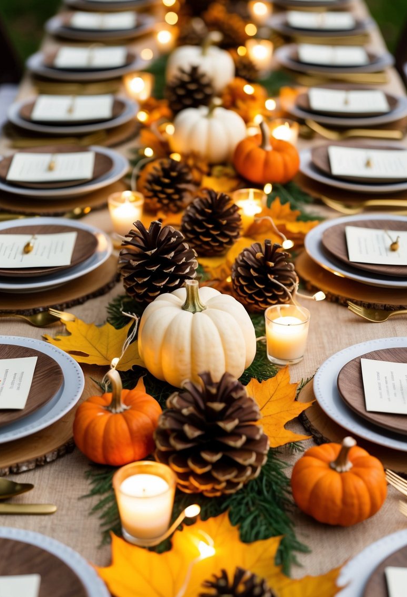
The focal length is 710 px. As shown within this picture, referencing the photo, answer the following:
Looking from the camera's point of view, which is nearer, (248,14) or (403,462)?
(403,462)

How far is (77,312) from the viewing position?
1.27m

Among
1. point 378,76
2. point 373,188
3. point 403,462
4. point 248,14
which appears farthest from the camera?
point 248,14

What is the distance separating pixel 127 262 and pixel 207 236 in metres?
0.23

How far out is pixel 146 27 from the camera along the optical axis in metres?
2.64

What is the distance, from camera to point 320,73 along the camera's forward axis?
227 centimetres

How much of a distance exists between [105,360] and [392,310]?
0.51 meters

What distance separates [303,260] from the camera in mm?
1406

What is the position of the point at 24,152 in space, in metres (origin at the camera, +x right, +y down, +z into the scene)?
(-0.43, -0.35, 1.71)

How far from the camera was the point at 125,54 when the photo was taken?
2369 mm

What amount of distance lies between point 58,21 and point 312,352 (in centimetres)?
205

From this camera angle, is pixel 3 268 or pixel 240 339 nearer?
pixel 240 339

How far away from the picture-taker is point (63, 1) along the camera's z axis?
2937mm

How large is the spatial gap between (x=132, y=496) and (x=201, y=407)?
0.13 metres

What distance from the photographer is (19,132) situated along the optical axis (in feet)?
6.32

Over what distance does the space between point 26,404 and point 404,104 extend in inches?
59.2

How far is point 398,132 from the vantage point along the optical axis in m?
1.89

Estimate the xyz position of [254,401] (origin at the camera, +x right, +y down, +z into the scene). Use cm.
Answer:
(7, 13, 91)

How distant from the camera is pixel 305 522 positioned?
0.85 m

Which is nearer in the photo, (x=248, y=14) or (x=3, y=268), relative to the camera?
(x=3, y=268)

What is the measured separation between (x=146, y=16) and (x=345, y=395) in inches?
88.3

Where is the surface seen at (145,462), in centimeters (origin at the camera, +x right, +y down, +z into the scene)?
(-7, 19, 81)

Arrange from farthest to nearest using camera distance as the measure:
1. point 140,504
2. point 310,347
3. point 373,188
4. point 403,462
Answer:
1. point 373,188
2. point 310,347
3. point 403,462
4. point 140,504
